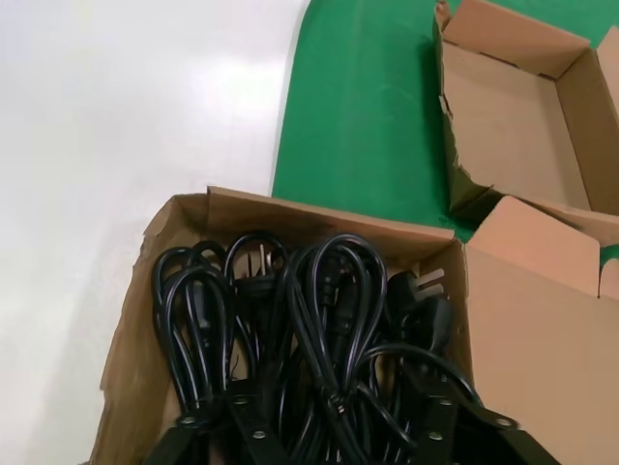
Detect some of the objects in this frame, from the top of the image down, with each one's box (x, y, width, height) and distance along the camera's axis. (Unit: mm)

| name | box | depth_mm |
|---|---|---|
| brown cardboard box | [435, 0, 184, 220] | 447 |
| brown cardboard box | [91, 188, 379, 277] | 208 |
| brown cardboard box | [466, 197, 153, 268] | 295 |

